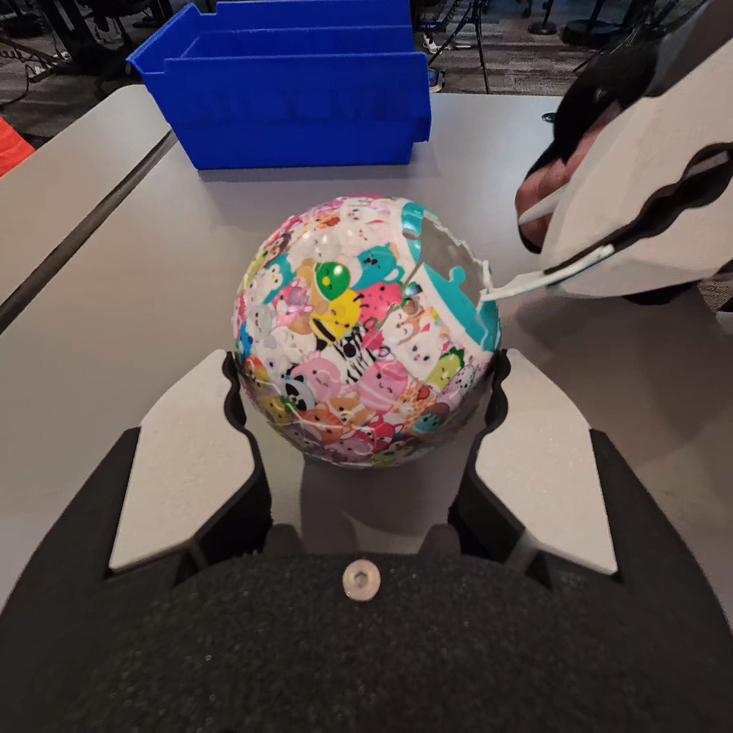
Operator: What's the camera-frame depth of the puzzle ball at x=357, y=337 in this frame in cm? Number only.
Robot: 9
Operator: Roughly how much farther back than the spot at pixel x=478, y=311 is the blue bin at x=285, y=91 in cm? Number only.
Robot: 20
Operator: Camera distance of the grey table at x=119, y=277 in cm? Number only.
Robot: 28
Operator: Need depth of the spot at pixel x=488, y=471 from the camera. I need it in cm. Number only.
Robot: 7
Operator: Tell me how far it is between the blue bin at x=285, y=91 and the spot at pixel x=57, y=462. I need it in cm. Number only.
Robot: 37
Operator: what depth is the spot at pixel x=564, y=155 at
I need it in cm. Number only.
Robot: 13
